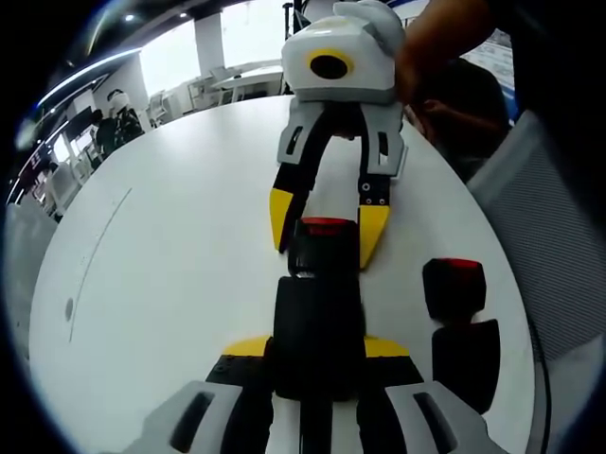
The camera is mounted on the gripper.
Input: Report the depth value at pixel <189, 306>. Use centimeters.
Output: About 13.5 centimeters from the camera.
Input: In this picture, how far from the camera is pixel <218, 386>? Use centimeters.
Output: It's roughly 5.4 centimeters from the lens.
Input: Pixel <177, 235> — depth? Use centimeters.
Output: 17.9 centimeters from the camera.
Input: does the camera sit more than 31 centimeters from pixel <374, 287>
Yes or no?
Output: no
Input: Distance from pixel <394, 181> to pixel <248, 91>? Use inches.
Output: About 95.6 inches, straight-line.
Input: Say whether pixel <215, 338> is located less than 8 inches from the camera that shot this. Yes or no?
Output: yes
